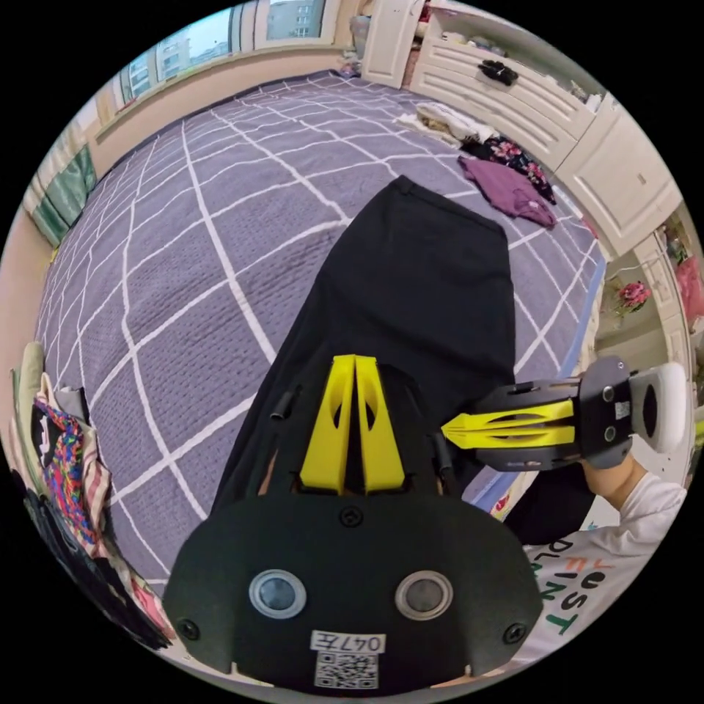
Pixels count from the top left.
Query: Between the purple quilted bed seen at column 191, row 279 and the black pants seen at column 411, row 293, what's the distance? Give it in cm. No need to be exact.
Result: 34
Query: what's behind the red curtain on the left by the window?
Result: the curtain on the left is actually green, not red, and i can't see what's behind it.
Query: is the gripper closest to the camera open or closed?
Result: it looks closed, with the tips of its two yellow fingers together.
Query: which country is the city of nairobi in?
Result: kenya
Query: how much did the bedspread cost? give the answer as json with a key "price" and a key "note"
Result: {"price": null, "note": "can't tell the price from the photo"}
